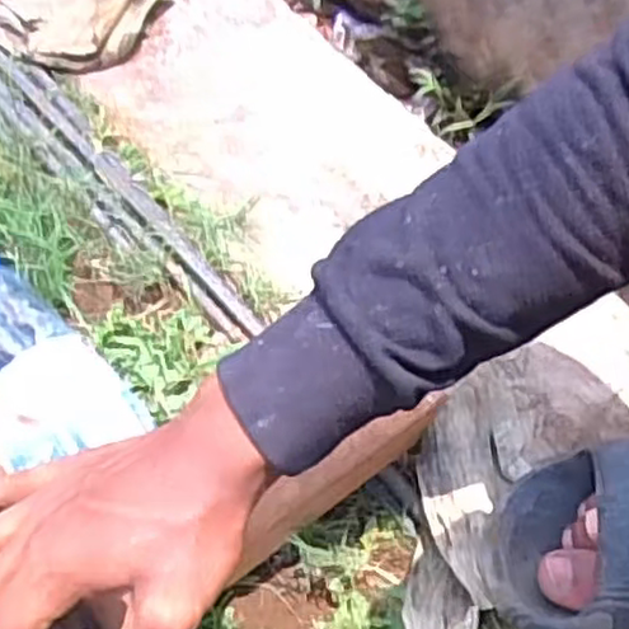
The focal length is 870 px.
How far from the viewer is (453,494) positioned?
1.567ft

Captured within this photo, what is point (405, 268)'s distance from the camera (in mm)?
340

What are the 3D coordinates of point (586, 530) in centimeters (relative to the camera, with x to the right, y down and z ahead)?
(14.3, 11.4, 45.4)

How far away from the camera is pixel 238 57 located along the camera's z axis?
691 millimetres

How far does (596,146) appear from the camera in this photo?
32.0 centimetres

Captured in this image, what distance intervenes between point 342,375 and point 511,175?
9.9 centimetres

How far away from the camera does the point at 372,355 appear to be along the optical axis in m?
0.339

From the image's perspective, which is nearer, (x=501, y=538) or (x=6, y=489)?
(x=6, y=489)

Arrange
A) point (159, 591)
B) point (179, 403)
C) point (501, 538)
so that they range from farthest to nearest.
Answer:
point (179, 403) > point (501, 538) > point (159, 591)

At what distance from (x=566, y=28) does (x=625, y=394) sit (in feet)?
2.866

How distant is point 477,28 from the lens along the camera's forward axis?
4.490 ft

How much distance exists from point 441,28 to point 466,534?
1114 mm

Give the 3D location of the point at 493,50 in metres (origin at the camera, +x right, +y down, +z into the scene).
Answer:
(0.271, -0.398, 1.354)

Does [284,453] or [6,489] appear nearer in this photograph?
[284,453]

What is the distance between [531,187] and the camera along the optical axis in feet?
1.065

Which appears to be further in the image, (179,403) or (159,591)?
(179,403)

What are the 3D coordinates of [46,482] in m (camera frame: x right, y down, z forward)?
(-0.122, 0.077, 0.390)

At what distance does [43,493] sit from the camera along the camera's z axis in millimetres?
375

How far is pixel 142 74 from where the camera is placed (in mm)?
680

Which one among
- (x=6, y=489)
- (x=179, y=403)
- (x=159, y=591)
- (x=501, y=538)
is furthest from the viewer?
(x=179, y=403)

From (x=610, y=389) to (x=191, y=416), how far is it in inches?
11.47

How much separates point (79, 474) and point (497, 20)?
3.762ft

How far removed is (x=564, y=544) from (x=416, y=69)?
108.8 cm
